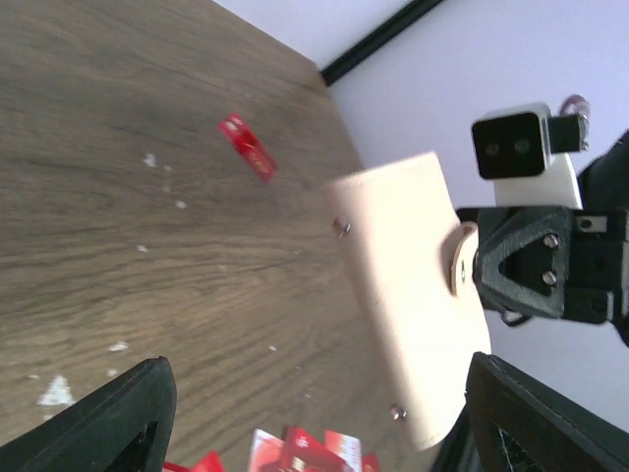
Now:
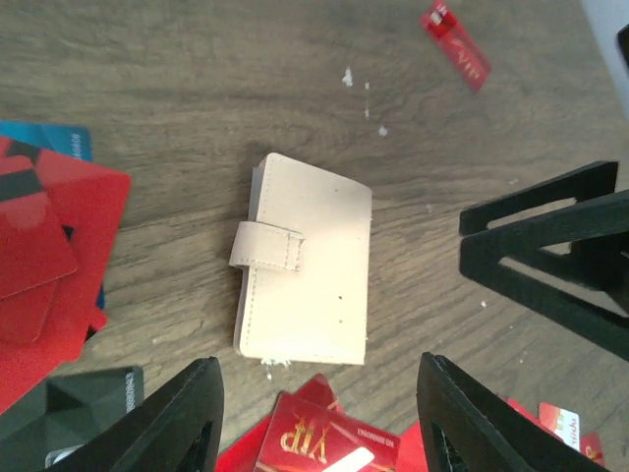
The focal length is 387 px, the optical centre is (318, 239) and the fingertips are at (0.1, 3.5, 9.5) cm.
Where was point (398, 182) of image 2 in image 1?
[194, 246]
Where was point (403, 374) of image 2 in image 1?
[195, 410]
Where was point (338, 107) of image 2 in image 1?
[139, 182]
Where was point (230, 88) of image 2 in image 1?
[29, 155]
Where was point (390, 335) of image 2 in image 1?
[183, 375]
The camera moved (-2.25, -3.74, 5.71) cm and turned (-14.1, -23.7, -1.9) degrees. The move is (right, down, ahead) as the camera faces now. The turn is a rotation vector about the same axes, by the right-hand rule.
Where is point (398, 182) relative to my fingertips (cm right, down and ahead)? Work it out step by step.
Match in image 1: (194, 246)
Lens distortion: small
Corrected for the turn = (194, 246) rotated by (14.1, 23.7, 1.9) degrees = (359, 148)
Disparity in x = 359 − 398 = -39 px
Pixels from centre = 359 − 318 = 41 px
Depth = (focal length × move right − pixels from centre × move ahead) ÷ disparity = (387 × (-2.25) − 41 × 5.71) ÷ (-39) = (-870.75 − 234.11) ÷ (-39) = -1104.86 ÷ (-39) = 28.3 cm
Right of the camera = (x − centre x) × depth ÷ focal length = (398 − 318) × 28.3 ÷ 387 = 5.9 cm
Down from the camera = (y − centre y) × depth ÷ focal length = (182 − 239) × 28.3 ÷ 387 = -4.2 cm
Offset = (right, down, depth) − fingertips = (5.9, -4.2, 28.3) − (0.1, 3.5, 9.5) = (5.8, -7.7, 18.8) cm
If I closed now, would that point be between the fingertips? no
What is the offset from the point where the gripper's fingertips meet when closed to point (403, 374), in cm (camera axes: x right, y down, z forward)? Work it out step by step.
Match in image 1: (195, 410)
Lens distortion: small
Corrected for the turn = (195, 410) rotated by (14.1, 23.7, 1.9) degrees = (359, 299)
Disparity in y = 299 − 374 = -75 px
Pixels from centre = 299 − 239 = 60 px
Depth = (focal length × move down − pixels from centre × move ahead) ÷ disparity = (387 × (-3.74) − 60 × 5.71) ÷ (-75) = (-1447.38 − 342.6) ÷ (-75) = -1789.98 ÷ (-75) = 23.9 cm
Right of the camera = (x − centre x) × depth ÷ focal length = (403 − 318) × 23.9 ÷ 387 = 5.2 cm
Down from the camera = (y − centre y) × depth ÷ focal length = (374 − 239) × 23.9 ÷ 387 = 8.3 cm
Offset = (right, down, depth) − fingertips = (5.2, 8.3, 23.9) − (0.1, 3.5, 9.5) = (5.1, 4.8, 14.4) cm
If I closed now, would that point be between the fingertips? no
